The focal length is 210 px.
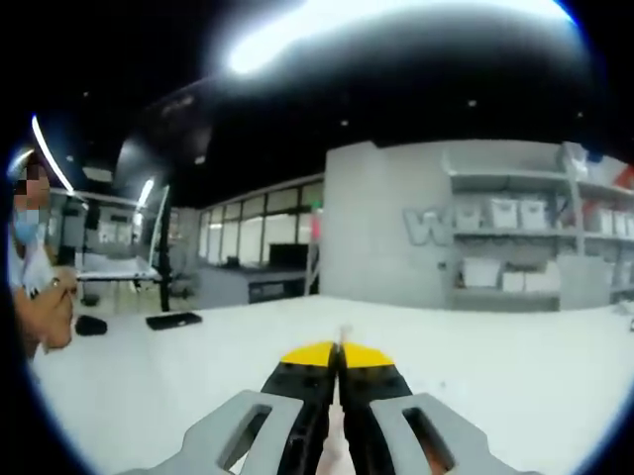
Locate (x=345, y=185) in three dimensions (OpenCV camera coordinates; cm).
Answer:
(21.2, -84.2, 287.3)

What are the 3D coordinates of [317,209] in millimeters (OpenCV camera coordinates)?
(-235, -678, 3903)

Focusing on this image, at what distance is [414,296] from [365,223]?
112.7 cm

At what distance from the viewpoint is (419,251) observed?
93.50 inches

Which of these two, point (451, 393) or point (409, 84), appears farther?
point (409, 84)

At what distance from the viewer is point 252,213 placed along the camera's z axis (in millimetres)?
4860

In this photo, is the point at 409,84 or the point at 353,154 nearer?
the point at 409,84

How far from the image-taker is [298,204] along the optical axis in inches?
162.92

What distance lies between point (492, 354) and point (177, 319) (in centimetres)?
81.3

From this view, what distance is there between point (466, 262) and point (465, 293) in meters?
0.32

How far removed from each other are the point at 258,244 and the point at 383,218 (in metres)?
3.10

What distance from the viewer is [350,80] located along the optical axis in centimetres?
169.7

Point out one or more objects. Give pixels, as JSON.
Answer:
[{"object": "resealable bag", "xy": [336, 450]}]

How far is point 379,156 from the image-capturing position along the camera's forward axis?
270.4 cm

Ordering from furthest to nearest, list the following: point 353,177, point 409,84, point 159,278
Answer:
point 353,177, point 409,84, point 159,278

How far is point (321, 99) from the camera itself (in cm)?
205.5

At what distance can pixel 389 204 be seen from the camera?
2598 mm

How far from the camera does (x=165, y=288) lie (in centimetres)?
57.2
